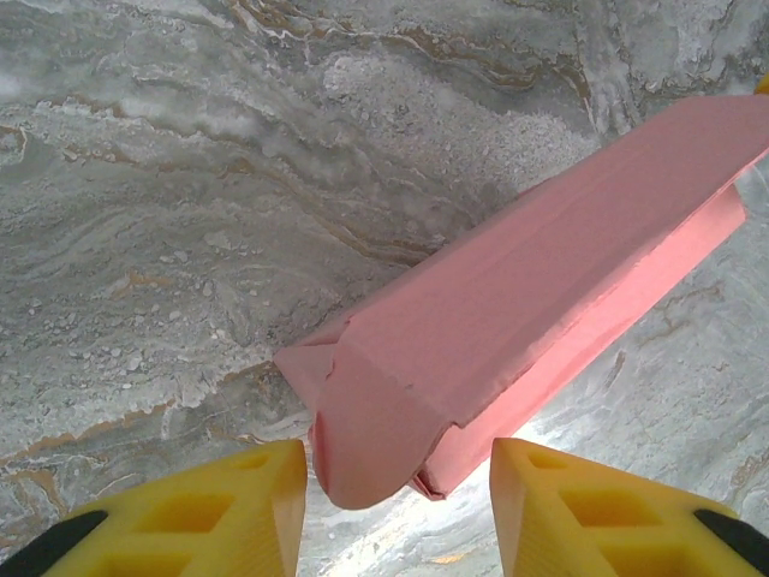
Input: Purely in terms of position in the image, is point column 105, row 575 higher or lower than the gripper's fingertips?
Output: lower
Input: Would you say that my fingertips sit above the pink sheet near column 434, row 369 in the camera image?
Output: no
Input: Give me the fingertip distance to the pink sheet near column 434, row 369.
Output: 0.9 in
